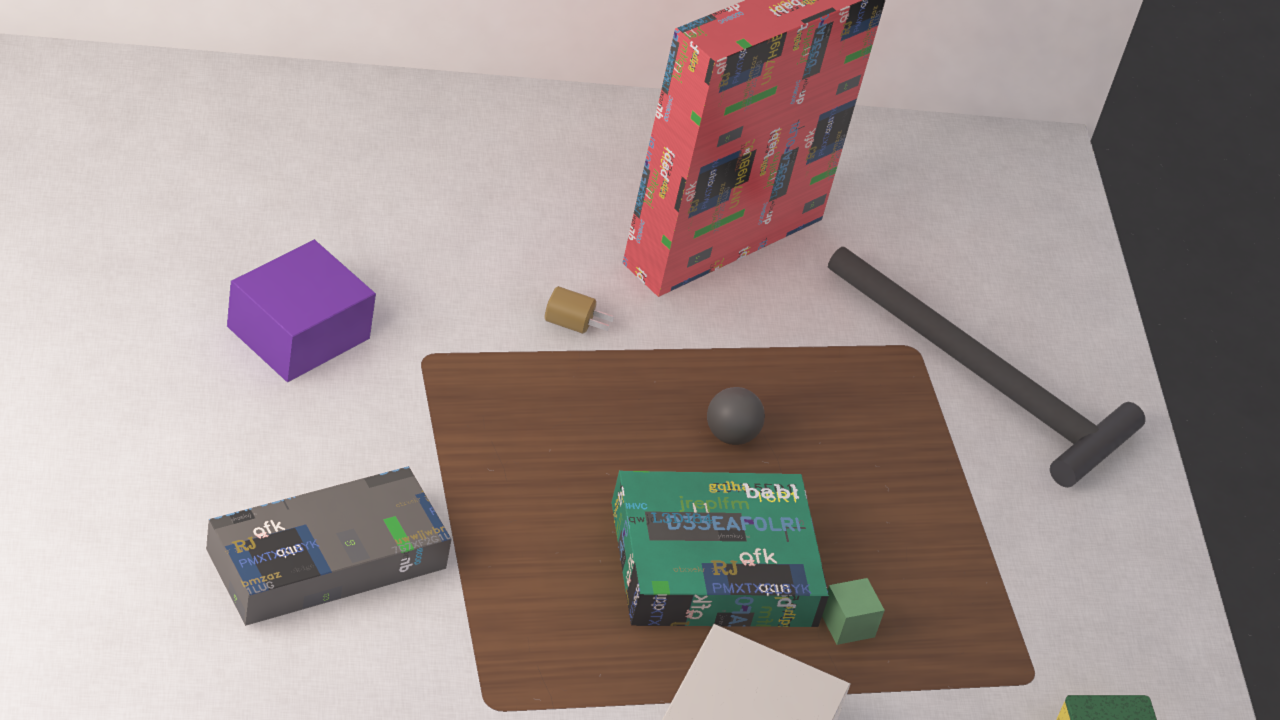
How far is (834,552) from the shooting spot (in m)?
2.259

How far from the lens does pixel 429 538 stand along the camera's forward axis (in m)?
2.146

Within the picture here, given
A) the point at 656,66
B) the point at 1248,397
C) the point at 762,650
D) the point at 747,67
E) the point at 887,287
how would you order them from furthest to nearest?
the point at 1248,397 > the point at 656,66 > the point at 887,287 > the point at 747,67 > the point at 762,650

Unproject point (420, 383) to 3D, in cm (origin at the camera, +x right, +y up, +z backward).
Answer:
(-18.6, -2.0, -231.6)

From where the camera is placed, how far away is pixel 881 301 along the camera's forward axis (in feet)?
8.092

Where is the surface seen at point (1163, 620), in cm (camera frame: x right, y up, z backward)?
(43.4, -21.6, -226.8)

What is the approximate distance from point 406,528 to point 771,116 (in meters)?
0.504

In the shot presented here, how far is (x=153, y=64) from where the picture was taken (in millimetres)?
2548

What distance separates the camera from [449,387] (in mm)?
2318

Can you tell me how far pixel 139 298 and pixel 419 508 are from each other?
34.6 cm

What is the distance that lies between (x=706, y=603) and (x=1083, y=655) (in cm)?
31.9

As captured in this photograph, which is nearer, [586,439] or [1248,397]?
[586,439]

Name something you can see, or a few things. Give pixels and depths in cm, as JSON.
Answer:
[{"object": "hammer", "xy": [998, 373], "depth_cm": 241.3}]

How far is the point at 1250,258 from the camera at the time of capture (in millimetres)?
3774

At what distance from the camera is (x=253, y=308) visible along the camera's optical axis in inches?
89.68

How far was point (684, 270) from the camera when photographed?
2.440 metres

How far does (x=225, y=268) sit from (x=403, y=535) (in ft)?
1.185

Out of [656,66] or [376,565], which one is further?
[656,66]
